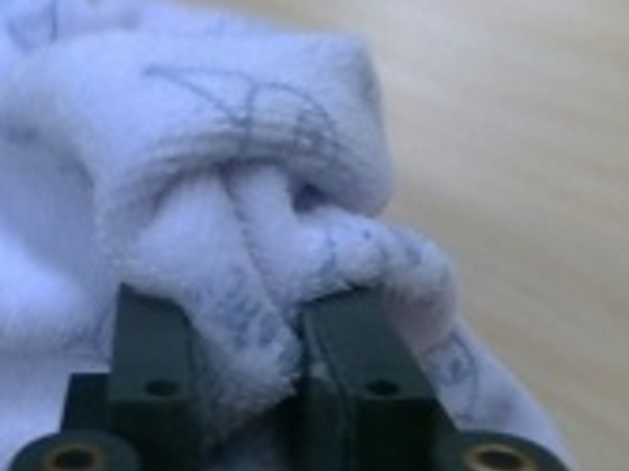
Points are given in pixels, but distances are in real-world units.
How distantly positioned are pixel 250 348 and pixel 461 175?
0.547ft

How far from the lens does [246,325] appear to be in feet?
0.306

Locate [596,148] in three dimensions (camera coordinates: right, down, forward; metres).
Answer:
(0.079, -0.024, 0.253)

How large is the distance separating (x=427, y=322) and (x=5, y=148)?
2.70 inches

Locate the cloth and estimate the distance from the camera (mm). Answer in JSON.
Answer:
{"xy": [254, 341], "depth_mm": 93}

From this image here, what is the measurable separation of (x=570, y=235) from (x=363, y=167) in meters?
0.128

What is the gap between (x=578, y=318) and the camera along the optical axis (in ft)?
0.694

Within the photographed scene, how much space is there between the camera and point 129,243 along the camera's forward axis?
0.316 feet

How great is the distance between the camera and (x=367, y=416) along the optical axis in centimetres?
7.8

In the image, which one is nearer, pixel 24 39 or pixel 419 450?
pixel 419 450

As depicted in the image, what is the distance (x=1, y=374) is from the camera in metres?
0.112

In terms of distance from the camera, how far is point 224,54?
0.399 feet

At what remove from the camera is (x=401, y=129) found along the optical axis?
26.4cm

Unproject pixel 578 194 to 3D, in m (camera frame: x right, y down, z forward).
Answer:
(0.070, -0.011, 0.240)

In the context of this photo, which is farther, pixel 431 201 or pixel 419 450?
pixel 431 201

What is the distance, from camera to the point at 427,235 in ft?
0.766

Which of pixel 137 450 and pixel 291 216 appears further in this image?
pixel 291 216
